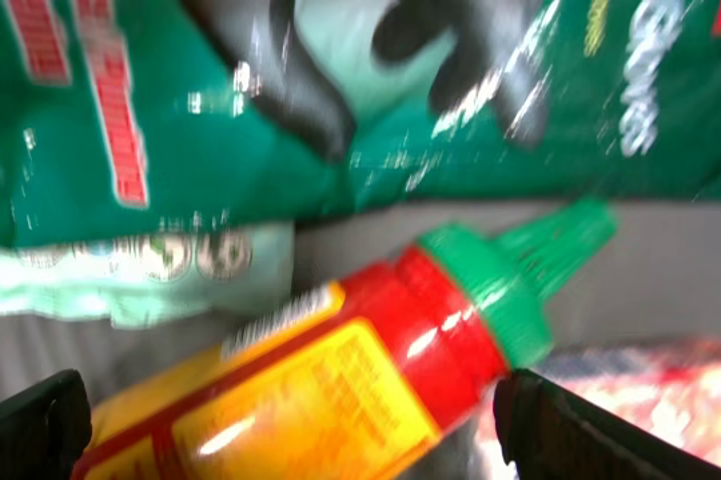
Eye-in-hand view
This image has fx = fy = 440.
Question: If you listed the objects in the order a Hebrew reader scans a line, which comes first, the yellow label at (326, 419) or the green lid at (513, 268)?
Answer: the green lid

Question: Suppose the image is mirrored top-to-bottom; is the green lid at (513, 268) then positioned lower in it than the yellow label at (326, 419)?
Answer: yes

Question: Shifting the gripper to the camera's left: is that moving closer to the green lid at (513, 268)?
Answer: no

